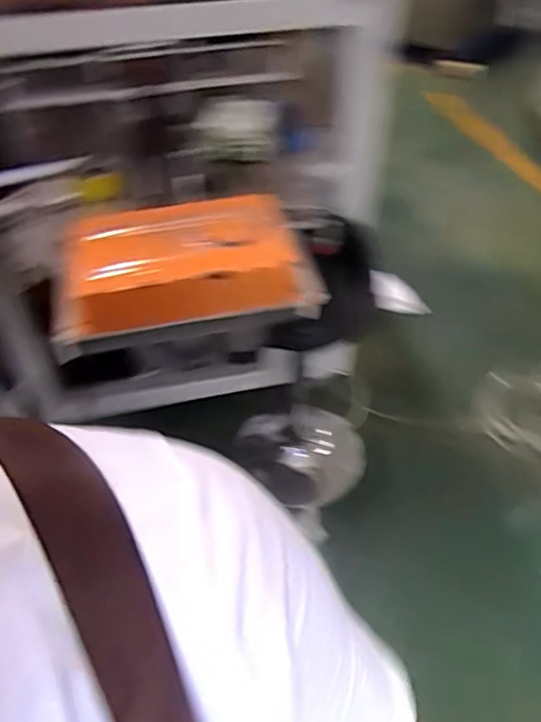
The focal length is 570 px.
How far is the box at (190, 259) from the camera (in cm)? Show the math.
Endpoints: (53, 326), (324, 288)
Physical size ≈ 45.1 cm
Size in the image = √((324 − 53)² + (326 − 288)²) = 274 px
Depth = focal length × physical size ÷ size in the image = 570 × 45.1 ÷ 274 = 93.8 cm
